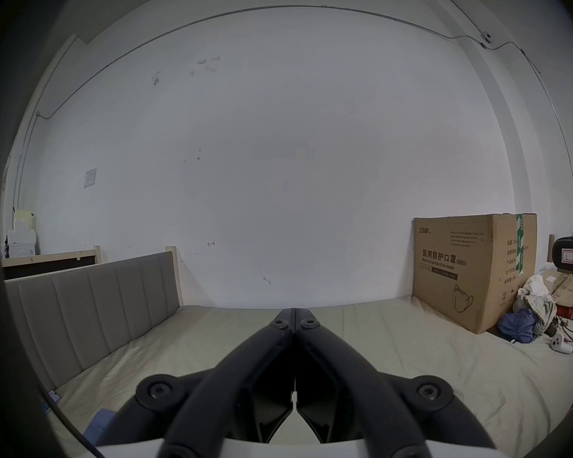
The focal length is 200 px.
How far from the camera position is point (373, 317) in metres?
0.864

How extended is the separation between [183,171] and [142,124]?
67.9 centimetres

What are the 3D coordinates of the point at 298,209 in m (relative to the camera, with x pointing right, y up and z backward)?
(0.066, 0.115, -1.113)

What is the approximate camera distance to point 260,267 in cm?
112.6

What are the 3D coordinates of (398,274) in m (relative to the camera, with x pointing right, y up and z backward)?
(0.709, -0.291, -1.086)

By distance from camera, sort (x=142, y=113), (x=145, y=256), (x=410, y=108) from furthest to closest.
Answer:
(x=142, y=113)
(x=410, y=108)
(x=145, y=256)

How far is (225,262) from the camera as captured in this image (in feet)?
3.724

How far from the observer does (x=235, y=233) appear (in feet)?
3.711

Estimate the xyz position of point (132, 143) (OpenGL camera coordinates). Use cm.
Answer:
(-125.0, 67.6, -115.5)

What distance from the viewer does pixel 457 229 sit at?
0.673 meters

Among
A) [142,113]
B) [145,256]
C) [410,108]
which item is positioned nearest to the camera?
[145,256]

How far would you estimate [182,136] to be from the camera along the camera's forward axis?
44.75 inches

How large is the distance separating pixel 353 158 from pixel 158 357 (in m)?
1.405

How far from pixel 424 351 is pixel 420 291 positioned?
580 millimetres

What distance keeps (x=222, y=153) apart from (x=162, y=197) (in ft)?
1.685

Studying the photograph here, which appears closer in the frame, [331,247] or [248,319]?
[248,319]

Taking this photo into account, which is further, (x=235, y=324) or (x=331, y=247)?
(x=331, y=247)

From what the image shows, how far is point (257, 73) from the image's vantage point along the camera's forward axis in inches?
43.73

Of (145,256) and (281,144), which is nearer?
(145,256)

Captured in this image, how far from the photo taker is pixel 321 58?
1088mm

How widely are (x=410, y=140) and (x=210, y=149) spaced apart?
1.331m

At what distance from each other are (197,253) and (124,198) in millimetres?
790

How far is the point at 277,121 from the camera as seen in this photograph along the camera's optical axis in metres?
1.110
